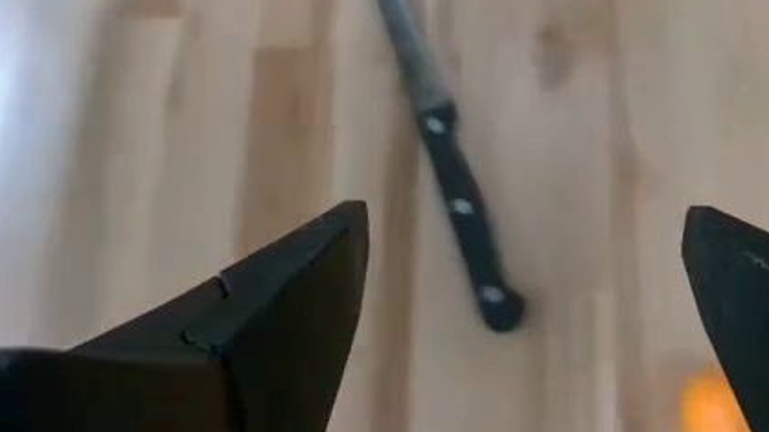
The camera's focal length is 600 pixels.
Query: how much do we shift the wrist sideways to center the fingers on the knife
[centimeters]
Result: Left 2.7cm.
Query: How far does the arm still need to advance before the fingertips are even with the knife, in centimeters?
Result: 16.0cm.
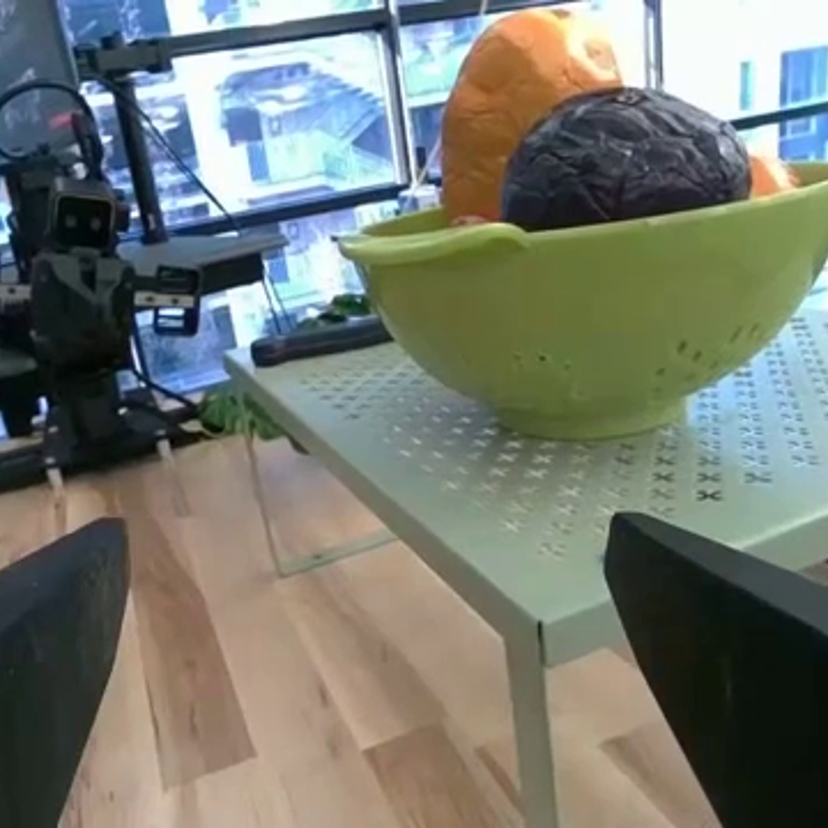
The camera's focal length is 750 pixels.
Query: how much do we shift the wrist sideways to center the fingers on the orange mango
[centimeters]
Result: Right 5.6cm.
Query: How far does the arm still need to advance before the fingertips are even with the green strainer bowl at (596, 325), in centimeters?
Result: 8.9cm.
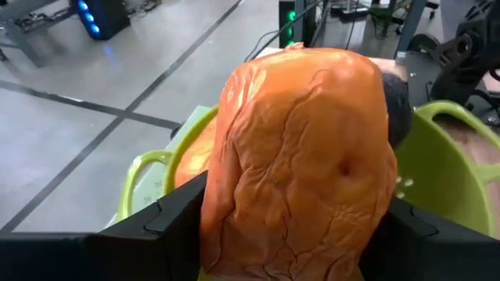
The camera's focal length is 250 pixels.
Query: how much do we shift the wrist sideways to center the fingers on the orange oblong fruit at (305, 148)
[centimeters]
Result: Right 0.4cm.
